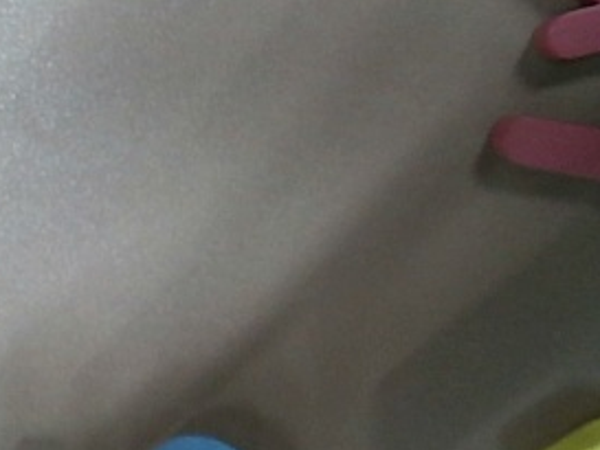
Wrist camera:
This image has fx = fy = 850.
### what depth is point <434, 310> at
6.4 in

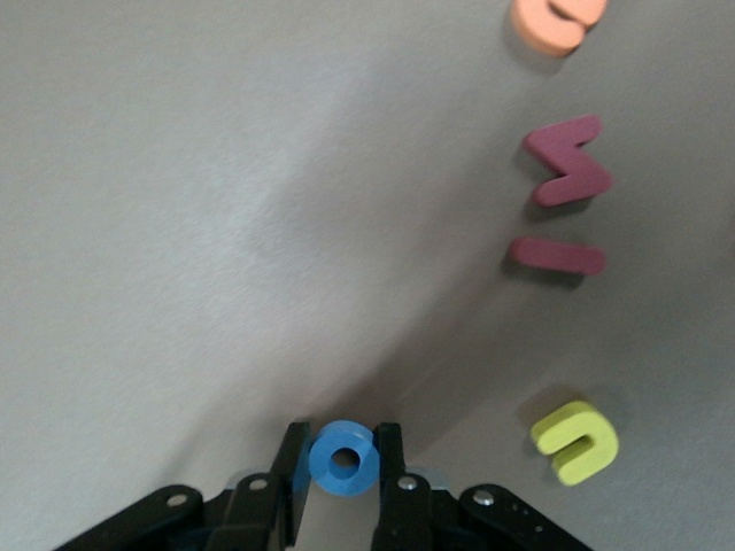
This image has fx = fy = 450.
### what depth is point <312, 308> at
6.0 in

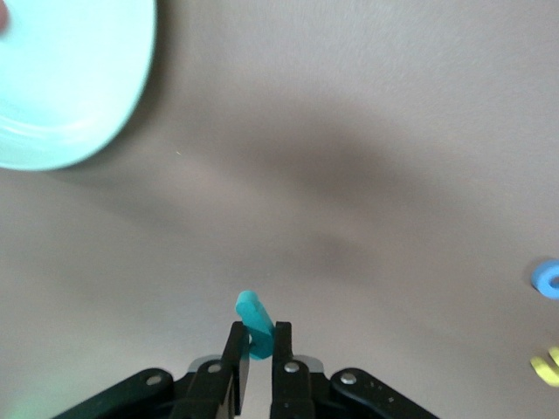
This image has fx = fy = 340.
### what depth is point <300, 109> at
7.7 in

